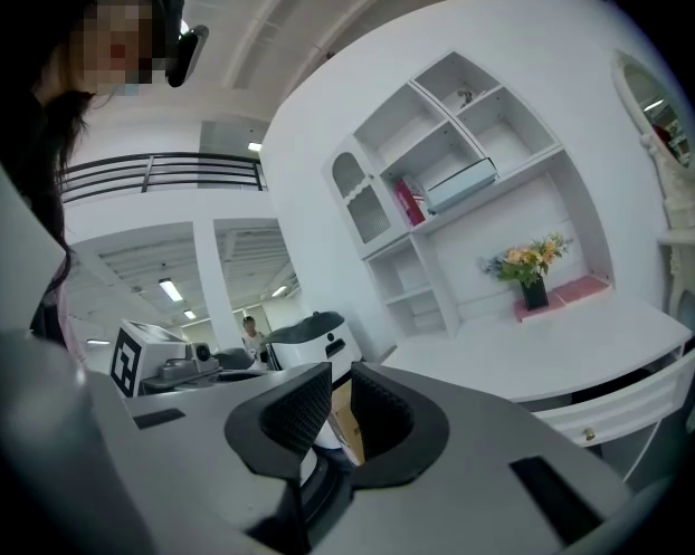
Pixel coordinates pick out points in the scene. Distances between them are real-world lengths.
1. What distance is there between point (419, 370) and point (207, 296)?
66.9 inches.
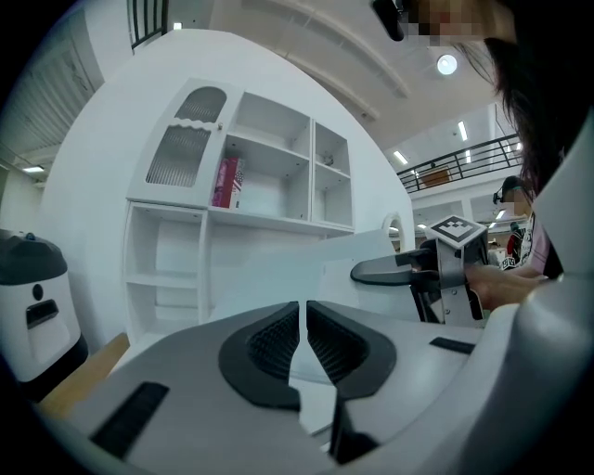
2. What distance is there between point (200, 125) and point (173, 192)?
11.4 inches.
